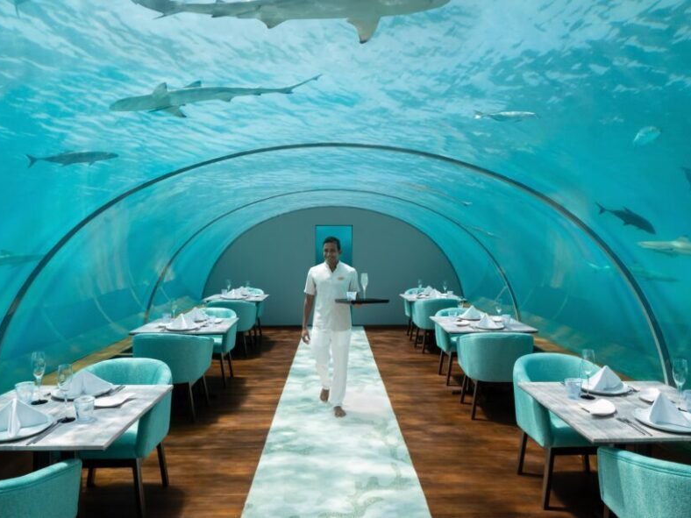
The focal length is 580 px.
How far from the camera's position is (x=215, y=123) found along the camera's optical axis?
4918mm

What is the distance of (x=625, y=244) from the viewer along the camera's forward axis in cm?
541

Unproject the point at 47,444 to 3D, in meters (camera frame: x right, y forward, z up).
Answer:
(-1.48, 2.86, -0.92)

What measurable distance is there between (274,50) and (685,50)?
2.23m

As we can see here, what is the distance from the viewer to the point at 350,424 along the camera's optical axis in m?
5.57

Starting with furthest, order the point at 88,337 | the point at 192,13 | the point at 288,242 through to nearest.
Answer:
the point at 288,242
the point at 88,337
the point at 192,13

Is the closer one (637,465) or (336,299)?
(637,465)

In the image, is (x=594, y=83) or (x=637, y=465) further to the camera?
(x=594, y=83)

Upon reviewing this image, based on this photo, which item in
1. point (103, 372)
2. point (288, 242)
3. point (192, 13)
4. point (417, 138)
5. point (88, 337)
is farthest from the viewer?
point (288, 242)

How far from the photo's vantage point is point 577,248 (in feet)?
22.4

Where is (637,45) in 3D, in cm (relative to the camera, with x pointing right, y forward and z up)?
(149, 297, 109)

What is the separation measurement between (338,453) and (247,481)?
0.85 m

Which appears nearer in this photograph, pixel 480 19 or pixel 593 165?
pixel 480 19

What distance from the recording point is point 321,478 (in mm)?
4291

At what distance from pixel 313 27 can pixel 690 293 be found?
381 cm

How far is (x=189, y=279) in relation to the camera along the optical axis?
38.1 feet

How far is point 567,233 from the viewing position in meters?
6.75

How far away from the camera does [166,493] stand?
13.5 ft

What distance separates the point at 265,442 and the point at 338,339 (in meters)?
1.17

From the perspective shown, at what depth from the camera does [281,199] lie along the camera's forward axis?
10.9 metres

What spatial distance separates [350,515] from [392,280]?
9458mm

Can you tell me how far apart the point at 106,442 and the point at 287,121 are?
316 cm

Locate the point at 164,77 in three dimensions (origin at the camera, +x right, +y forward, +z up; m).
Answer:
(-1.17, 3.74, 1.17)
